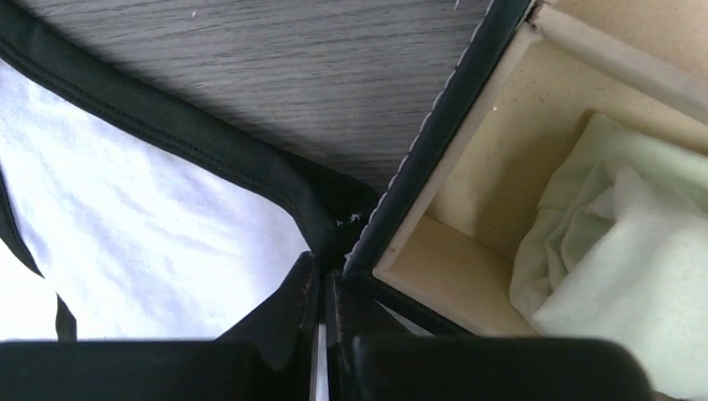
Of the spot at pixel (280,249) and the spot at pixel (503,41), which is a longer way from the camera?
the spot at pixel (280,249)
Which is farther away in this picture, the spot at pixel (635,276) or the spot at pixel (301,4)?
the spot at pixel (301,4)
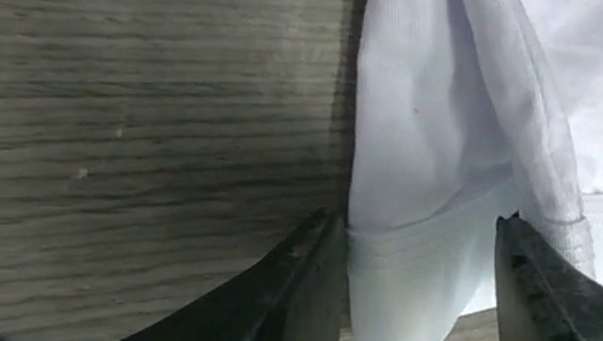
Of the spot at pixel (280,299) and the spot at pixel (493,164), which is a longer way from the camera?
the spot at pixel (493,164)
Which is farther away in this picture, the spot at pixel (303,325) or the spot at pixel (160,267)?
the spot at pixel (160,267)
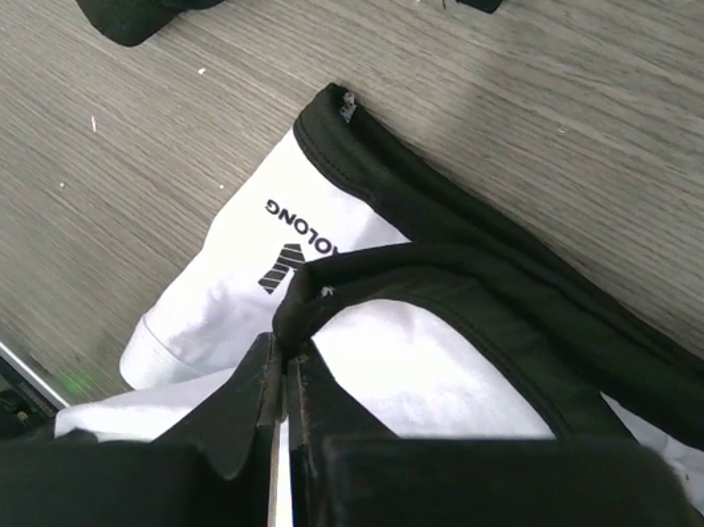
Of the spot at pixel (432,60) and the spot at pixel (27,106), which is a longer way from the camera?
the spot at pixel (27,106)
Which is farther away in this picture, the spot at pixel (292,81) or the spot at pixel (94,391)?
the spot at pixel (94,391)
